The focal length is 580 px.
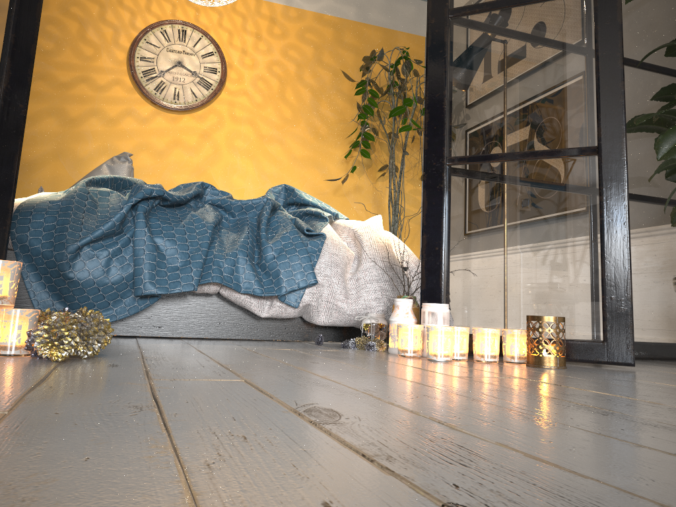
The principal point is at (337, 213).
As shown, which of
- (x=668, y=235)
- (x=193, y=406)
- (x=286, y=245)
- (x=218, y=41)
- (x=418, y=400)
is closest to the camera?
(x=193, y=406)

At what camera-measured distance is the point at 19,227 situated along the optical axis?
1966 mm

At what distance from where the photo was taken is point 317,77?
4.87m

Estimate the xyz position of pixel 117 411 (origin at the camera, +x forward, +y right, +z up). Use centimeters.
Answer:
(66, -25, -22)

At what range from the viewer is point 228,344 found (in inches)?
77.7

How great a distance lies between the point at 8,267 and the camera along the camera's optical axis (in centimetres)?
122

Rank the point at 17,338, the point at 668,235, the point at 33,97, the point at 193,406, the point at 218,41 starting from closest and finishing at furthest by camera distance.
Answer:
the point at 193,406, the point at 17,338, the point at 668,235, the point at 33,97, the point at 218,41

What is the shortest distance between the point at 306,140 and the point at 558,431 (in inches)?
166

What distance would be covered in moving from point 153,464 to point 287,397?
0.40 metres

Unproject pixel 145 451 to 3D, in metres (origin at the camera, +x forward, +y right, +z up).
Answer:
(0.48, -0.16, -0.20)

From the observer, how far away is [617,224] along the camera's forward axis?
5.74 feet

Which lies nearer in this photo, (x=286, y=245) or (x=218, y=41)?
(x=286, y=245)

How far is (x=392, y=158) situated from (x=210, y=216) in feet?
8.03

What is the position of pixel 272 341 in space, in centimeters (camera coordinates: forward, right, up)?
(226, -25, -50)

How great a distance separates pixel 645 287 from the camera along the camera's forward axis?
90.9 inches

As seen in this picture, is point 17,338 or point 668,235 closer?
point 17,338

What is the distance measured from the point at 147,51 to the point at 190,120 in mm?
597

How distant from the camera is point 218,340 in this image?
215 centimetres

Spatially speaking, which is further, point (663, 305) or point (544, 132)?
point (663, 305)

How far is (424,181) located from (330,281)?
53 cm

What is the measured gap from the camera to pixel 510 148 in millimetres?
1943

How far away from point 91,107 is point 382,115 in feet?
7.59

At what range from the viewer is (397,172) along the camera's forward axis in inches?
197
